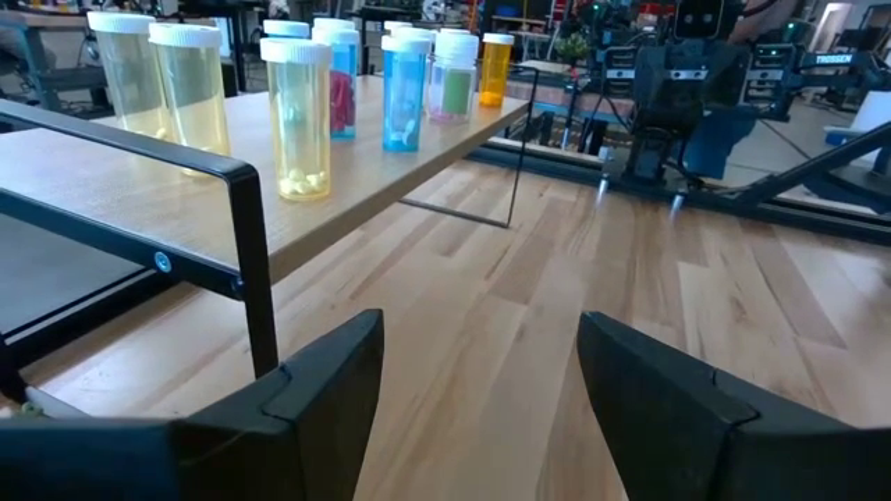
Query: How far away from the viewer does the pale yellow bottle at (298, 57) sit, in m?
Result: roughly 0.164m
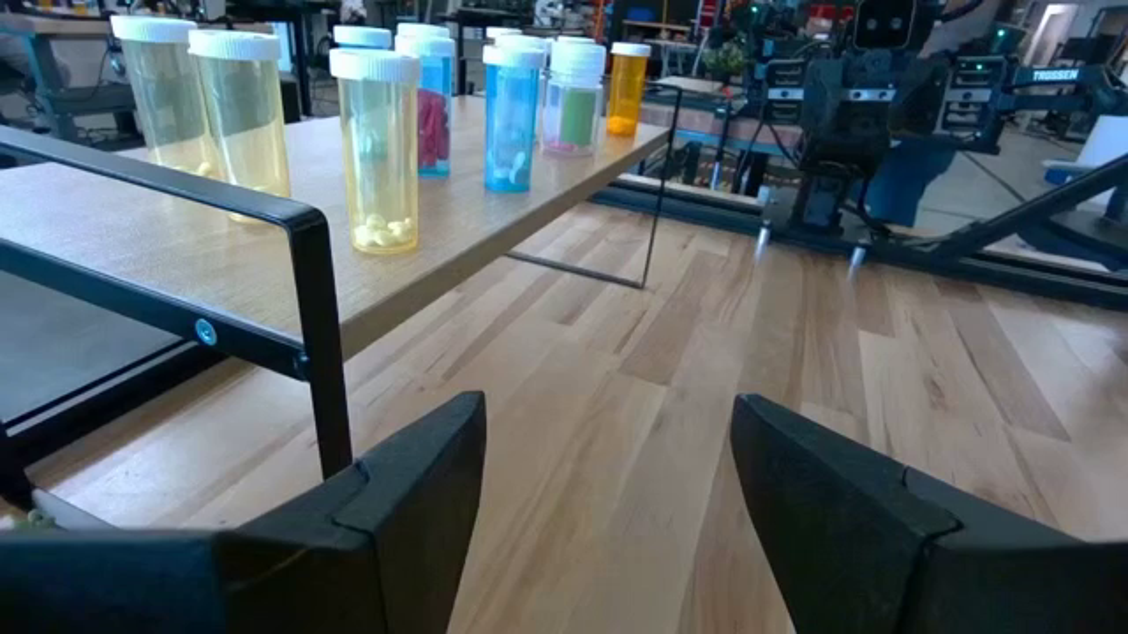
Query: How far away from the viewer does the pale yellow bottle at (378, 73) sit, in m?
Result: roughly 0.164m
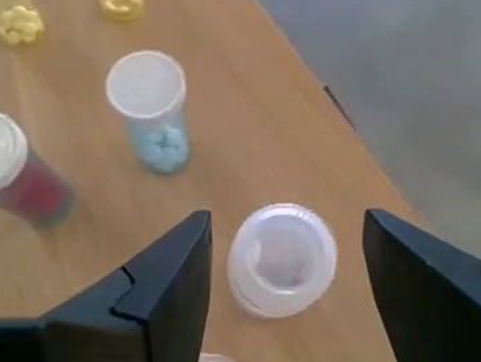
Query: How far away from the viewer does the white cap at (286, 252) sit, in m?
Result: roughly 0.133m
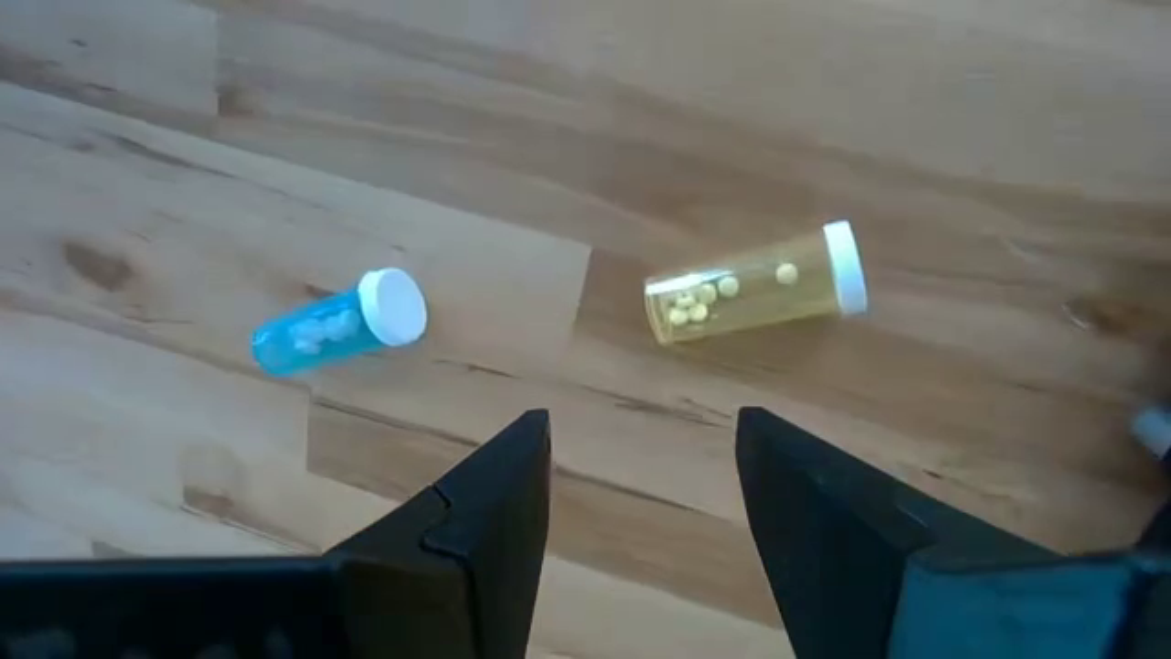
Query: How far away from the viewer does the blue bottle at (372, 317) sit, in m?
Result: roughly 0.198m
